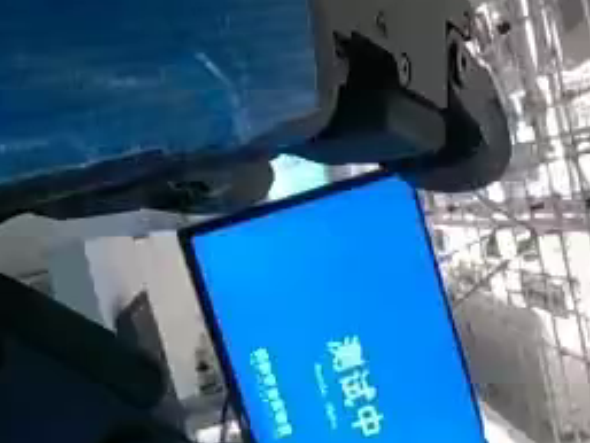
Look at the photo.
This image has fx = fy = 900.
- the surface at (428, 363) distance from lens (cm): 123
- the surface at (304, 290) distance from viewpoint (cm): 122
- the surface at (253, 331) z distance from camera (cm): 121
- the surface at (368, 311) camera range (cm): 122
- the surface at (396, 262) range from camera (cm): 123
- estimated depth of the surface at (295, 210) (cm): 122
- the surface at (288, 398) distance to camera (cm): 120
